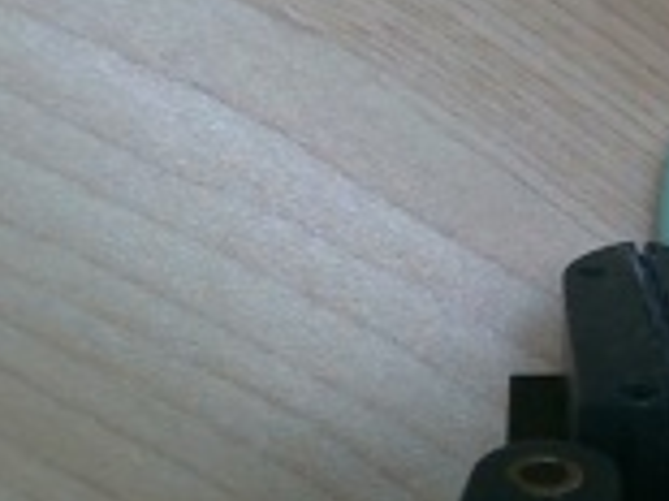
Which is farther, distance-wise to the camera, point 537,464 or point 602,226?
point 602,226

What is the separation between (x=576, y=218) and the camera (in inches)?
4.62

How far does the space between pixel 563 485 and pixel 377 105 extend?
67 millimetres

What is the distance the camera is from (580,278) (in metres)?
0.103

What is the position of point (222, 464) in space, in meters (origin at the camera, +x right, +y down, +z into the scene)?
(-0.012, 0.025, 0.115)

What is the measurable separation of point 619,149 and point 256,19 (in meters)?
0.050

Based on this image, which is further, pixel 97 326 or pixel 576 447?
pixel 97 326

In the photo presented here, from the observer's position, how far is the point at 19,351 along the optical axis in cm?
12.0

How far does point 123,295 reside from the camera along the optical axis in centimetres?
12.1

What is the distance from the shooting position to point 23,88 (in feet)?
0.419

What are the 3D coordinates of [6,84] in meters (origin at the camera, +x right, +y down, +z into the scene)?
(-0.039, -0.020, 0.128)

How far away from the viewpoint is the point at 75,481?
11.6 cm

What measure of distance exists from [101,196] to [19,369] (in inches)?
0.87

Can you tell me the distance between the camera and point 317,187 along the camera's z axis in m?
0.121

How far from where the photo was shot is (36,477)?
0.383 feet

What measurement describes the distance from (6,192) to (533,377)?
0.068 m

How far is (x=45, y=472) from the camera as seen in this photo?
0.117 metres

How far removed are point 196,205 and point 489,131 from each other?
1.48 inches

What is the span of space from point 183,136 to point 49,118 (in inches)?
0.63

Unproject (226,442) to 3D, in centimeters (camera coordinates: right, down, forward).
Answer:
(-1.2, 2.2, 11.5)
